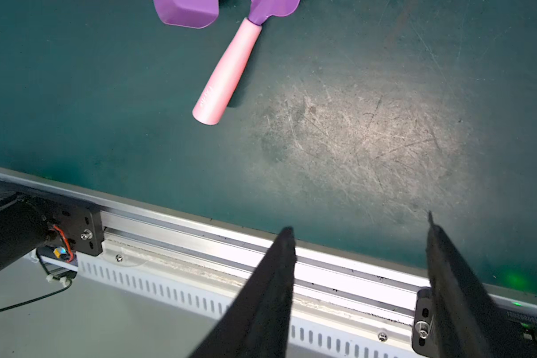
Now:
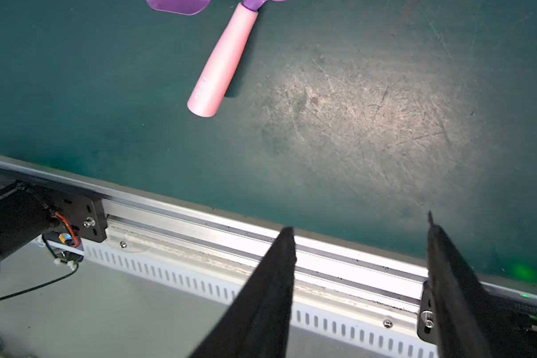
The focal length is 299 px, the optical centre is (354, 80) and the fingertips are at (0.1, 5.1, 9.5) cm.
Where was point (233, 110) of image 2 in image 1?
[234, 119]
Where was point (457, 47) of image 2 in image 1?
[444, 58]
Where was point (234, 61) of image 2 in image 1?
[238, 71]
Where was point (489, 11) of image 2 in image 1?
[472, 26]
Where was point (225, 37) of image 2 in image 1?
[230, 49]
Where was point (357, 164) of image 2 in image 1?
[353, 172]
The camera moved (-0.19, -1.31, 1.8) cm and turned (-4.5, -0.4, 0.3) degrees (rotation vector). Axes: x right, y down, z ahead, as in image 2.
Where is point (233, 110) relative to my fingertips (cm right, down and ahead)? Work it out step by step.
Match in image 1: (234, 119)
Lens distortion: small
Without the rotation = (234, 119) rotated by (4.5, 0.4, -0.3) degrees = (237, 96)
Shift in y = 96 - 110 = -14 px
Pixels from centre = 96 - 80 = 16 px
Depth = (focal length * move down - pixels from centre * move ahead) / shift = (299 * (-1.31) - 16 * 1.8) / (-14) = (-391.69 - 28.8) / (-14) = -420.49 / (-14) = 30.0 cm
Right of the camera ~ -12.3 cm
Down from the camera ~ 2.8 cm
Offset = (right, down, depth) - fingertips = (-12.3, 2.8, 30.0) - (0.1, 5.1, 9.5) = (-12.4, -2.3, 20.5) cm
Would closing now pinch that exact spot? no
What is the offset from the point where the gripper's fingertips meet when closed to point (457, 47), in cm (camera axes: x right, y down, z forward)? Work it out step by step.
Match in image 1: (444, 58)
Lens distortion: small
Without the rotation = (444, 58) rotated by (4.5, 0.4, -0.3) degrees = (447, 34)
Shift in y = 34 - 47 = -13 px
Pixels from centre = 34 - 80 = -46 px
Depth = (focal length * move down - pixels from centre * move ahead) / shift = (299 * (-1.31) - (-46) * 1.8) / (-13) = (-391.69 - (-82.8)) / (-13) = -308.89 / (-13) = 23.8 cm
Right of the camera ~ 8.1 cm
Down from the camera ~ -2.4 cm
Offset = (right, down, depth) - fingertips = (8.1, -2.4, 23.8) - (0.1, 5.1, 9.5) = (8.0, -7.5, 14.3) cm
Would closing now pinch that exact spot? no
